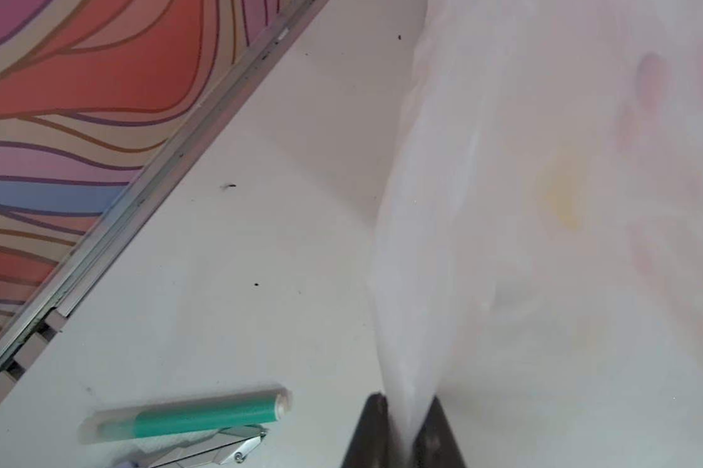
(1) Would the gripper have to move left or right to meet the green pen located at (186, 416)? Format: JSON
Solution: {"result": "left"}
(2) Estimate how much forward motion is left before the fingertips come level with the green pen located at (186, 416). Measure in centimetres. Format: JSON
Solution: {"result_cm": 12.3}
